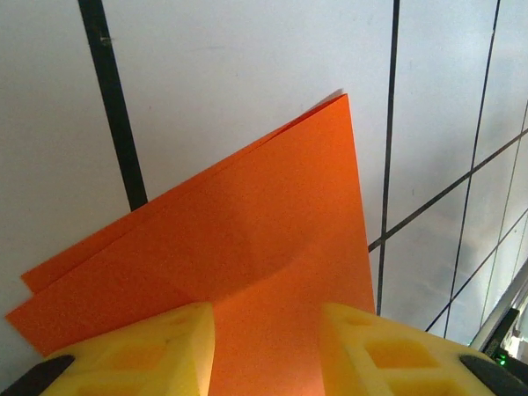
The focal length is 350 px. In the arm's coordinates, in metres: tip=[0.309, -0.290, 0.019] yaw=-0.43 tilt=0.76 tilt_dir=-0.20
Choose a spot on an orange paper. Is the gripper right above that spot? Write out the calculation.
Orange paper: at (262, 238)
Where the gripper would land: (241, 304)
Gap right in the picture: about 0.007 m
Gap up in the picture: about 0.018 m
Picture right, in the arm's axes = (cos(yaw), sin(yaw)) = (cos(-0.43), sin(-0.43)) = (0.909, -0.417)
Picture up, in the arm's axes = (-sin(yaw), cos(yaw)) = (0.417, 0.909)
Move = gap right * picture right + gap up * picture up = 0.007 * (0.909, -0.417) + 0.018 * (0.417, 0.909) = (0.014, 0.013) m
Goal = tip + move = (0.309, -0.290) + (0.014, 0.013) = (0.323, -0.277) m
Length of the move = sqrt(0.014^2 + 0.013^2) = 0.019 m
Lined up (within 0.02 m)? 0.019 < 0.02, so yes
